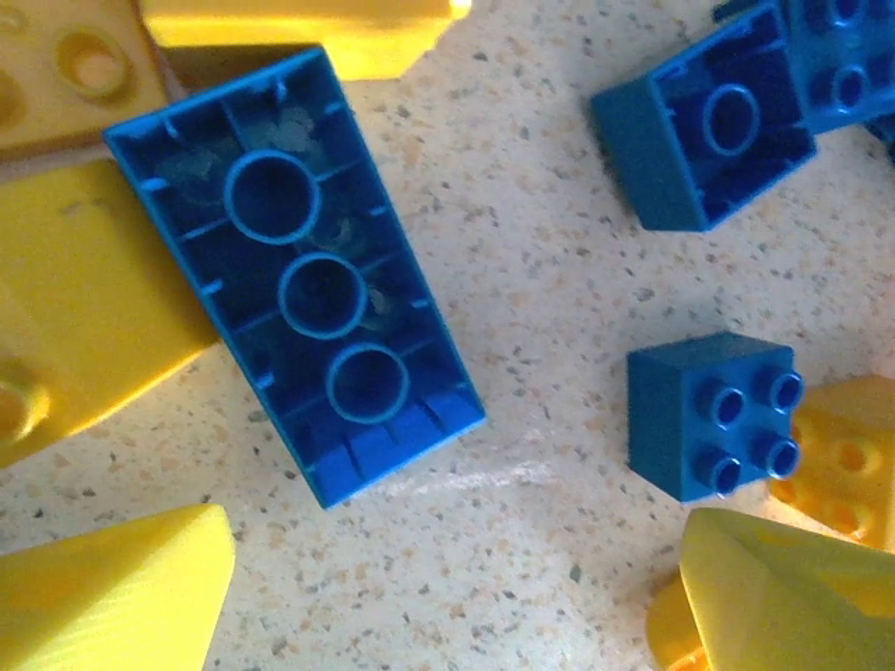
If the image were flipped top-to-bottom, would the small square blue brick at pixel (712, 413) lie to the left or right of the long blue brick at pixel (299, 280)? right
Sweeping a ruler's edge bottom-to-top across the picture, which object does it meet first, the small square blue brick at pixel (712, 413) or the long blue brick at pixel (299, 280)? the small square blue brick
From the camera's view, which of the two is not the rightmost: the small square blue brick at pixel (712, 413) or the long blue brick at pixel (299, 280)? the long blue brick
